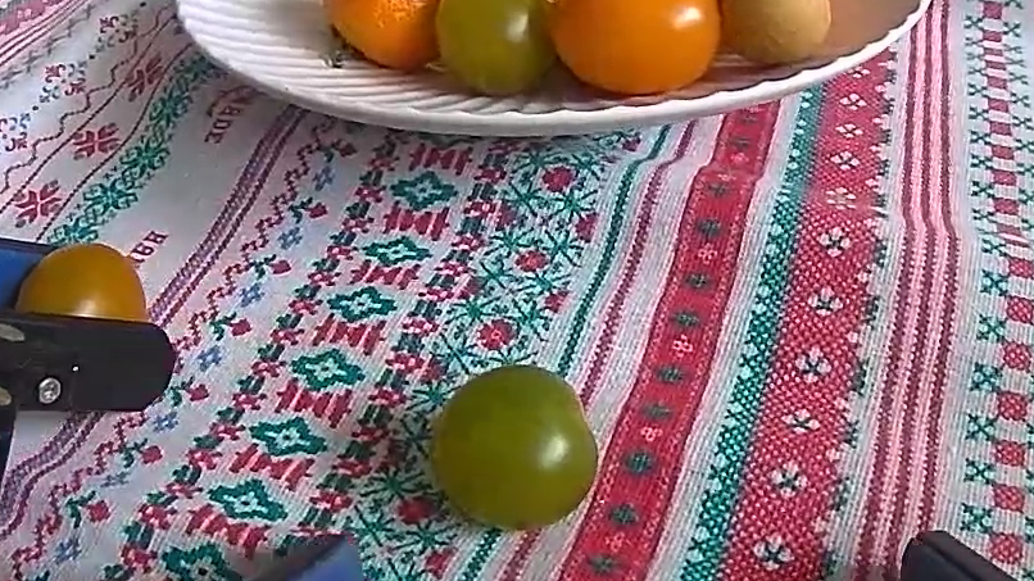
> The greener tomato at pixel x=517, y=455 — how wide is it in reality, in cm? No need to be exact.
Somewhere near 3 cm.
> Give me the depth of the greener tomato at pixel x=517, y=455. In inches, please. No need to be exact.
Somewhere near 6 in.
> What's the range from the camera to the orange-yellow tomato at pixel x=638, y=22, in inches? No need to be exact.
About 8 in from the camera.
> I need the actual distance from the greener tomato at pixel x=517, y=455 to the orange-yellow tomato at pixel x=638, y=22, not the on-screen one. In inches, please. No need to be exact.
Roughly 4 in.
